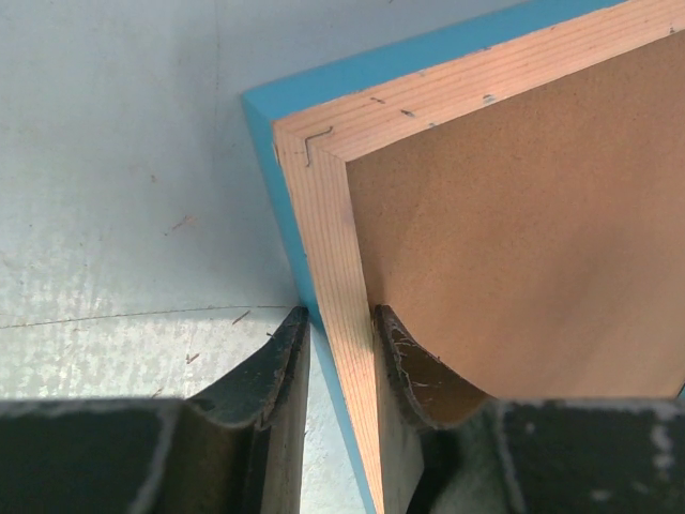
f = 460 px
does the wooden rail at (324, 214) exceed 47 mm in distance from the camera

yep

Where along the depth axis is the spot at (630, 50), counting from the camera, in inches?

around 5.6 in

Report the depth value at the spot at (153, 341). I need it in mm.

around 129 mm

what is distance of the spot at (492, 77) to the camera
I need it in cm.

around 11.5 cm

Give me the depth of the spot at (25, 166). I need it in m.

around 0.092 m

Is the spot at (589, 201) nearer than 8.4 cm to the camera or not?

nope

